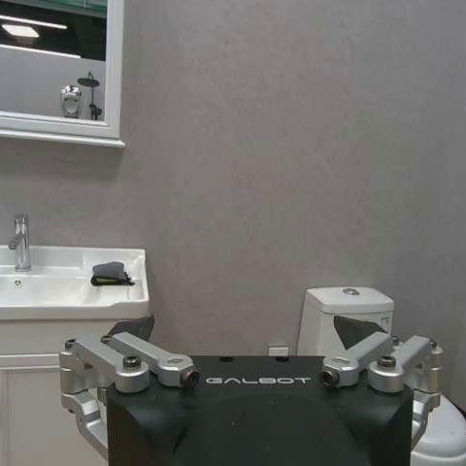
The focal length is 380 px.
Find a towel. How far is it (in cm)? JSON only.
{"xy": [111, 274], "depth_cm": 99.9}
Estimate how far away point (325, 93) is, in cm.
115.9
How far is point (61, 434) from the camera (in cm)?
98.6
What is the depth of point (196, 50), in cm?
108.6
